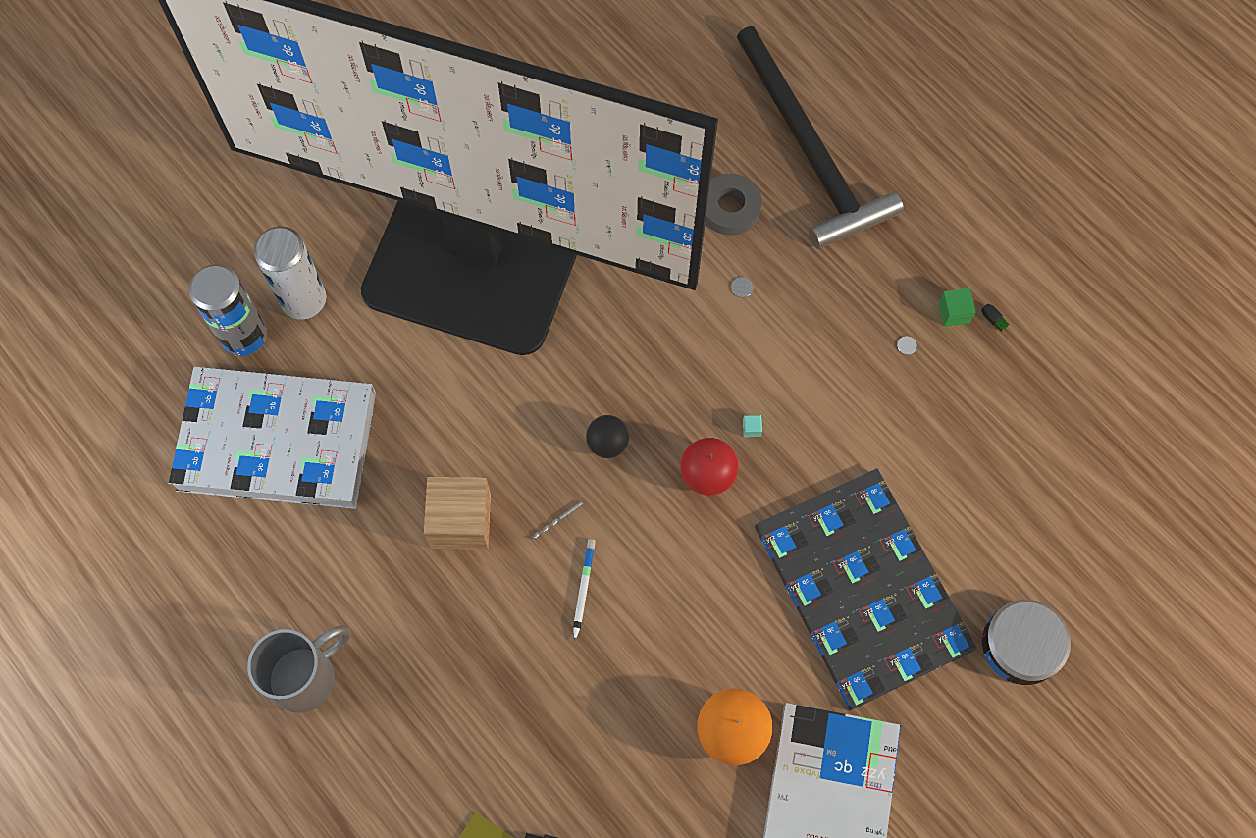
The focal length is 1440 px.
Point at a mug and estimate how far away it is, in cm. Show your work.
Location: (294, 666)
Endpoints: (253, 646), (334, 674)
Span in the image = sqrt((334 - 253)**2 + (674 - 646)**2) = 86 px
Real span ~ 8.5 cm
Depth = focal length * real span / span in the image = 1440 * 8.5 / 86 = 142.3 cm
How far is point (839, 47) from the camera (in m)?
1.770
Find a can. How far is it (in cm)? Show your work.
Location: (289, 272)
Endpoints: (269, 283), (312, 262)
Span in the image = sqrt((312 - 269)**2 + (283 - 262)**2) = 48 px
Real span ~ 5.1 cm
Depth = focal length * real span / span in the image = 1440 * 5.1 / 48 = 153.0 cm
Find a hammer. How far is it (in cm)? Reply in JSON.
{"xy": [816, 154], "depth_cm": 169.1}
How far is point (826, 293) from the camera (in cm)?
165.7
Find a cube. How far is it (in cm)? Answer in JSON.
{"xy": [752, 426], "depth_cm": 158.1}
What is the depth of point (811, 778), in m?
1.453
